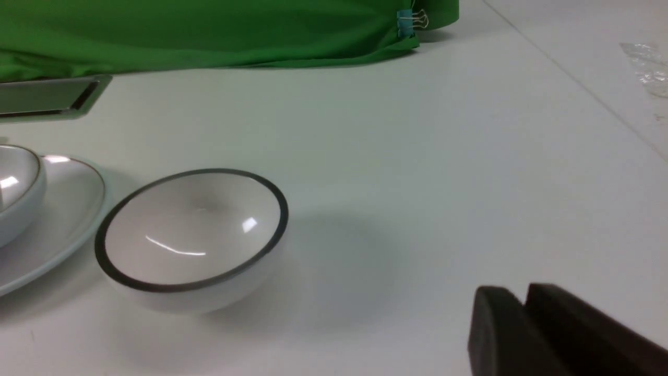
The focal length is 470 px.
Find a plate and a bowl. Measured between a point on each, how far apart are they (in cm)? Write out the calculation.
Plate: at (75, 207), depth ≈ 38.1 cm
Bowl: at (191, 235), depth ≈ 32.4 cm
Gap across the image ≈ 11.2 cm
Depth gap = 38.1 - 32.4 = 5.7 cm
Straight-line distance = √(gap across the image² + depth gap²) = √(11.2² + 5.7²) = 12.6 cm
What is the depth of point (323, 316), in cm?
29.8
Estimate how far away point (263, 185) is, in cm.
31.9
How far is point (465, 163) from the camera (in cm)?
42.8
